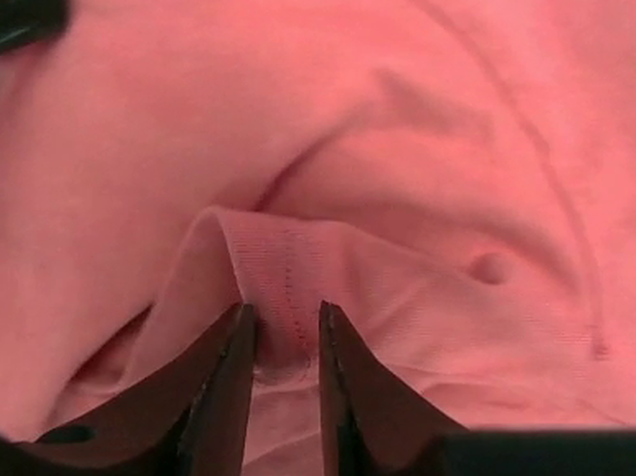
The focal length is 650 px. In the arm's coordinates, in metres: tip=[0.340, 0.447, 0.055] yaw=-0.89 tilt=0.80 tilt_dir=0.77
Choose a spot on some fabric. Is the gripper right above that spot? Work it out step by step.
Fabric: at (500, 99)
Spot straight below the gripper: (291, 311)
Offset right in the picture ≈ 0.051 m
Offset up in the picture ≈ 0.053 m
Picture right, in the arm's axes = (cos(yaw), sin(yaw)) = (cos(-0.89), sin(-0.89)) = (0.629, -0.777)
Picture up, in the arm's axes = (-sin(yaw), cos(yaw)) = (0.777, 0.629)
Move = offset right * picture right + offset up * picture up = 0.051 * (0.629, -0.777) + 0.053 * (0.777, 0.629) = (0.073, -0.006) m
Target = tip + move = (0.340, 0.447) + (0.073, -0.006) = (0.413, 0.441) m
Length of the move = sqrt(0.073^2 + (-0.006)^2) = 0.073 m
Lined up (within 0.02 m)? 0.073 >= 0.02, so no
